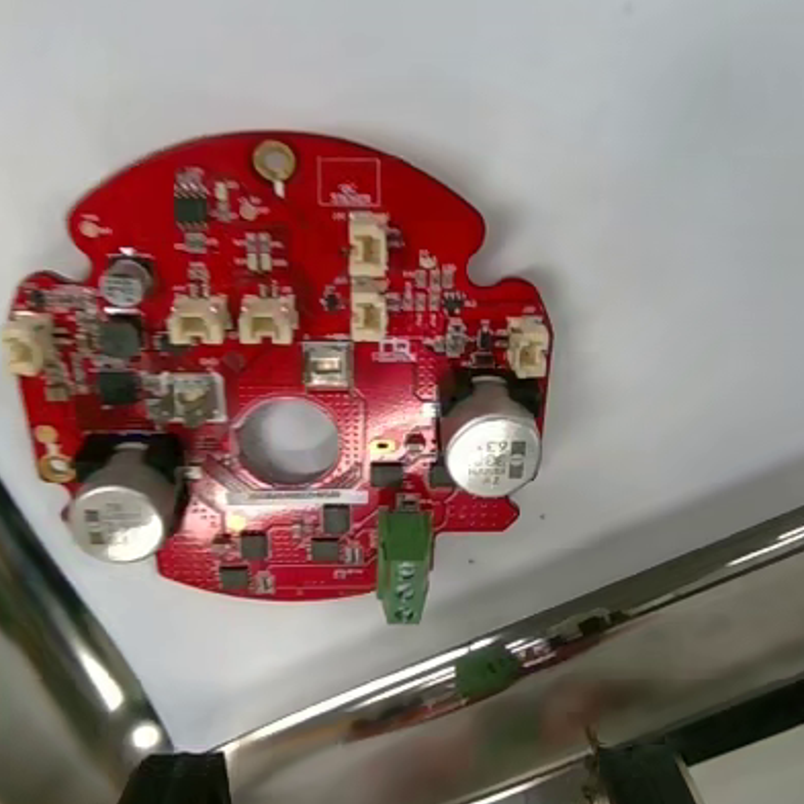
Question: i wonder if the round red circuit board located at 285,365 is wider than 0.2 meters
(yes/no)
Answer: no

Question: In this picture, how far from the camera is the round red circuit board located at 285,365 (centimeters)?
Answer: roughly 13.7 centimeters

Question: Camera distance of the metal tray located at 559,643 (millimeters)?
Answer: roughly 161 millimeters

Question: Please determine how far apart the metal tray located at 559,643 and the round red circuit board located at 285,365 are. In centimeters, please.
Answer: roughly 7.9 centimeters

